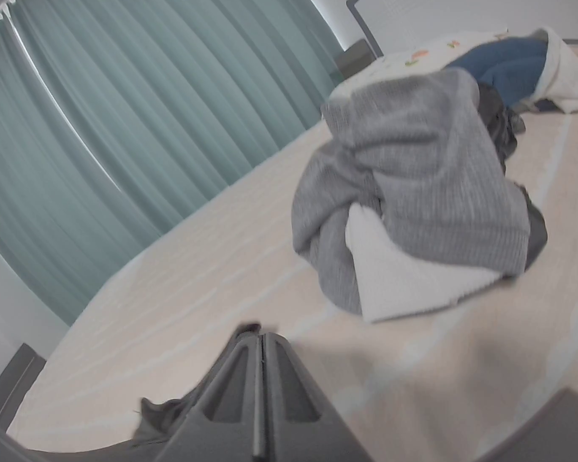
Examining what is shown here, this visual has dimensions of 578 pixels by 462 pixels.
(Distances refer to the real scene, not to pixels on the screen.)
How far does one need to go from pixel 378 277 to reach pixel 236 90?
4.381 ft

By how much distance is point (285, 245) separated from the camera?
1.016 feet

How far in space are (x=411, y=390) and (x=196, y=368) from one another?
0.672 feet

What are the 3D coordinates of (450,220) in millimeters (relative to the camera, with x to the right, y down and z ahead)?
(86, -5, 104)

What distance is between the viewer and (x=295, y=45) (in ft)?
3.607

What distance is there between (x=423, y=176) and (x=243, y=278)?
0.819 ft

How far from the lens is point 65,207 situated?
1.082 m

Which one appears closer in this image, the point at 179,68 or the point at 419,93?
the point at 419,93

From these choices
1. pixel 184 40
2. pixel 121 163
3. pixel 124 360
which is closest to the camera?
pixel 124 360

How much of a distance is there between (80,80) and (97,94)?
18.3 cm

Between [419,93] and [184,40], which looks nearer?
[419,93]

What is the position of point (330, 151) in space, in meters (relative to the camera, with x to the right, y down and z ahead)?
(0.047, -0.086, 0.232)

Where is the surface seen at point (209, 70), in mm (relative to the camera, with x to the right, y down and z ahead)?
(-434, -935, 1024)

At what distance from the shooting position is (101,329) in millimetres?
450

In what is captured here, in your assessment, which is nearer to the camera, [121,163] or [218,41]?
[218,41]

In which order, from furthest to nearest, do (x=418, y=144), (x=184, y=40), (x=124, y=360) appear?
1. (x=184, y=40)
2. (x=124, y=360)
3. (x=418, y=144)

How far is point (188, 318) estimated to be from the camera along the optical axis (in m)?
0.288

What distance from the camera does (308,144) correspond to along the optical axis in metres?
0.745

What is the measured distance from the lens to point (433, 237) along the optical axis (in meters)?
0.111

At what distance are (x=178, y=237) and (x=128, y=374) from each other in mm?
597

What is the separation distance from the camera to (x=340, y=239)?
19.0cm

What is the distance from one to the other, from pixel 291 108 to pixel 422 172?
4.320 feet

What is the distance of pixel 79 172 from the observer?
3.374ft
